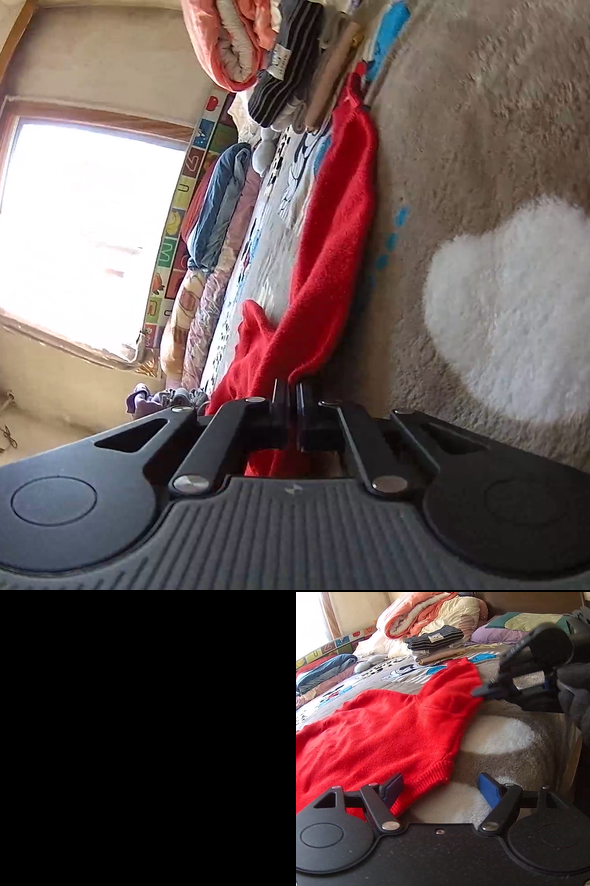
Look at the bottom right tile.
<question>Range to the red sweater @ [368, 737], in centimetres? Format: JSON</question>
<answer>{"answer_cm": 22.7}</answer>
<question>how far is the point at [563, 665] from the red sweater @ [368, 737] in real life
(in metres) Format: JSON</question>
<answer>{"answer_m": 0.257}</answer>
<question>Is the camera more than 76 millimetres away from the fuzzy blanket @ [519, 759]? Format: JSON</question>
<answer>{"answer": true}</answer>
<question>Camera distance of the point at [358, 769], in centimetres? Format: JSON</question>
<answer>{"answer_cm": 17.9}</answer>
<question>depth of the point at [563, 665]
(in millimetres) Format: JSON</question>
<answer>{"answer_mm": 120}</answer>
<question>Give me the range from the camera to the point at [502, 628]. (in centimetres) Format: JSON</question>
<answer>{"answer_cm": 62.5}</answer>
